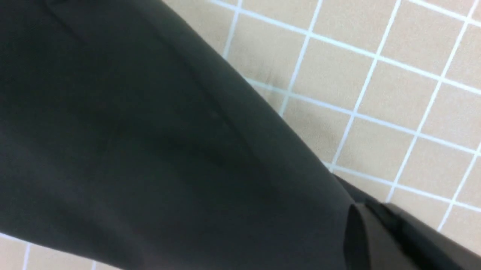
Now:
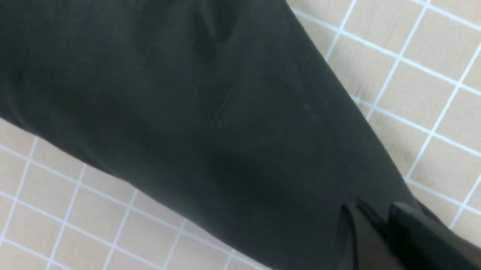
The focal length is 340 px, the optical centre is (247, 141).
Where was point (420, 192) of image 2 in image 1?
[350, 177]
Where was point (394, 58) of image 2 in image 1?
[304, 35]
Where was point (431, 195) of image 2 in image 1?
[361, 179]
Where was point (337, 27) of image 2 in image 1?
[234, 6]
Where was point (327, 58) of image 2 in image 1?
[228, 44]
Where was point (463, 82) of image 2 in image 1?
[381, 54]
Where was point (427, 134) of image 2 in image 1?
[348, 115]
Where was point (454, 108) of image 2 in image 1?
[374, 83]
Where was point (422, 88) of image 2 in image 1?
[338, 65]
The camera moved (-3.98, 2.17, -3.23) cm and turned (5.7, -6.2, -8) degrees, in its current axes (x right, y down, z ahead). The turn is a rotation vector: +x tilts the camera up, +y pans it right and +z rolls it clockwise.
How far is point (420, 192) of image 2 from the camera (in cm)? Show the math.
Same point in image 1: (350, 177)
Lens distortion: small
Without the rotation = (350, 177) rotated by (-5.7, 6.2, 8) degrees = (385, 231)
Parallax in y = 231 - 192 = 39 px
Pixels from centre = 231 - 141 = 90 px
Depth = (focal length · move down - pixels from centre · move ahead) / parallax = (340 · 2.17 - 90 · (-3.23)) / 39 = (737.8 - (-290.7)) / 39 = 1028.5 / 39 = 26.4 cm
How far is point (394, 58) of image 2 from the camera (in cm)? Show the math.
Same point in image 1: (304, 35)
Lens distortion: small
Without the rotation = (304, 35) rotated by (-5.7, 6.2, 8) degrees = (353, 80)
Parallax in x = 353 - 394 = -41 px
Pixels from centre = 353 - 247 = 106 px
Depth = (focal length · move right - pixels from centre · move ahead) / parallax = (340 · (-3.98) - 106 · (-3.23)) / (-41) = (-1353.2 - (-342.38)) / (-41) = -1010.82 / (-41) = 24.7 cm
